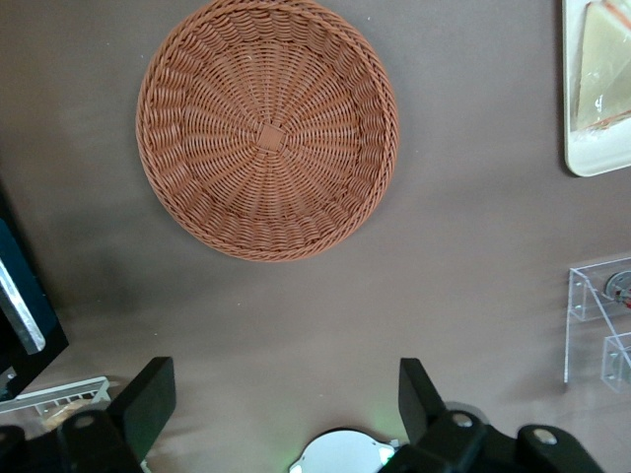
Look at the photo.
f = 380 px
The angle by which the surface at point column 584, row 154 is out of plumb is 87°.
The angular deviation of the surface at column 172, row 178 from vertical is 32°.
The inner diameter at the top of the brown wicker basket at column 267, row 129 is 27.3 centimetres.
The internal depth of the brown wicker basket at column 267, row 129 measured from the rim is 4.4 centimetres.
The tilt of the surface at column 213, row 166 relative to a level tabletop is 1°.
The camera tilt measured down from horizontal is 70°.
